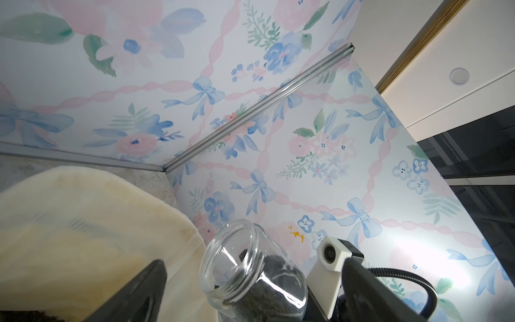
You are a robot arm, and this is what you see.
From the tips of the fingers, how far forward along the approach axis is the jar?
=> 3.4 centimetres
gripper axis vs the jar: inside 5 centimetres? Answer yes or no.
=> no
